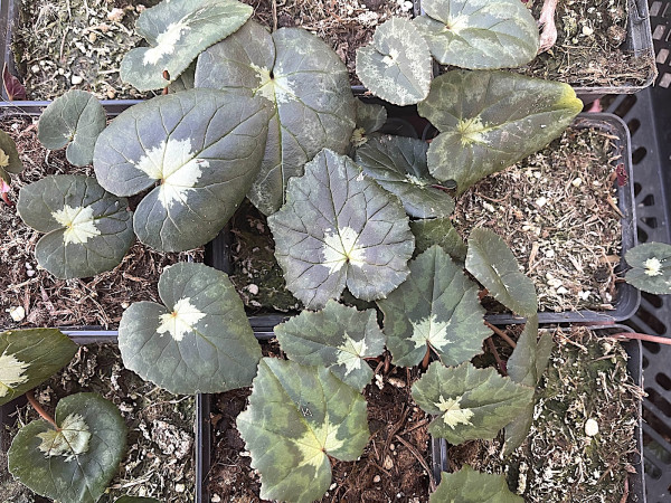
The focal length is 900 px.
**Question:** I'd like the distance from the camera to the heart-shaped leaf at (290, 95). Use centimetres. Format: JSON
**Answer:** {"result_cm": 34.7}

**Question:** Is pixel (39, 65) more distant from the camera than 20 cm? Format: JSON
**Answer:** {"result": true}

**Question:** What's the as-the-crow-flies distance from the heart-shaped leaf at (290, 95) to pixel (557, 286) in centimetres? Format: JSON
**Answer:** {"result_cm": 14.2}

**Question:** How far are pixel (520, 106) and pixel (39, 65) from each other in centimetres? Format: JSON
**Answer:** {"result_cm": 20.7}

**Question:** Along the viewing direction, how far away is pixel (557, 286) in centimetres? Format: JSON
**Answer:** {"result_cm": 38.7}

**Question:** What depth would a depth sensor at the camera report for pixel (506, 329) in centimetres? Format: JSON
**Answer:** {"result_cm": 37.8}

